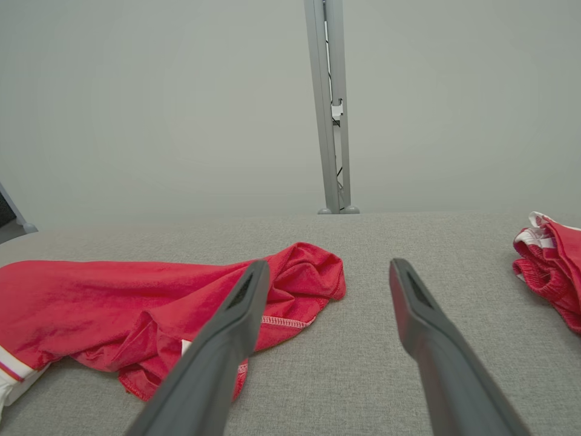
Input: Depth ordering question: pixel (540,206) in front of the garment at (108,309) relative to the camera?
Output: no
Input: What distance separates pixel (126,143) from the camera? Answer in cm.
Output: Its depth is about 83.4 cm.
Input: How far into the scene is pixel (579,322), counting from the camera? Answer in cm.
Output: Estimated at 21.8 cm.
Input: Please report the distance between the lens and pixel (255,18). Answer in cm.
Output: Depth: 64.2 cm.
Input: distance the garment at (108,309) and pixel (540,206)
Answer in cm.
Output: Around 88.6 cm.
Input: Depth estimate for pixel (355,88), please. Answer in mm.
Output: The depth is 664 mm.
